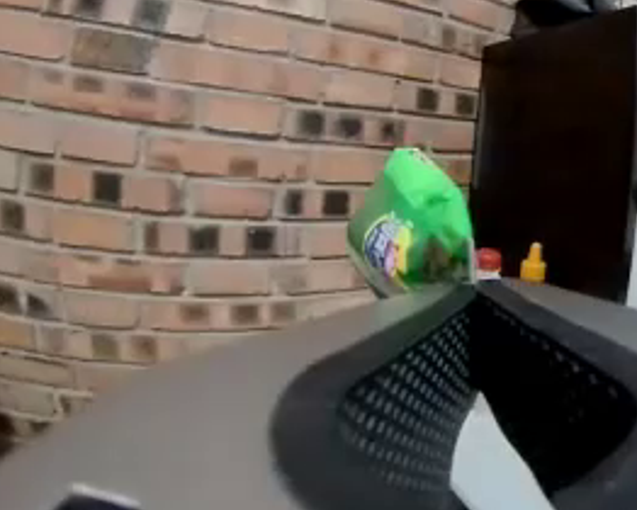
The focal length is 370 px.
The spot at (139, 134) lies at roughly 51 cm from the camera.
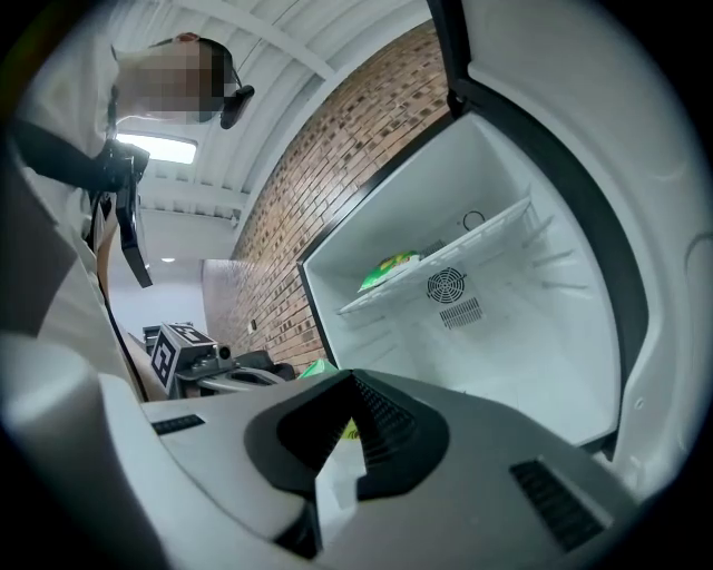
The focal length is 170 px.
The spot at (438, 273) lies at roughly 35 cm from the camera.
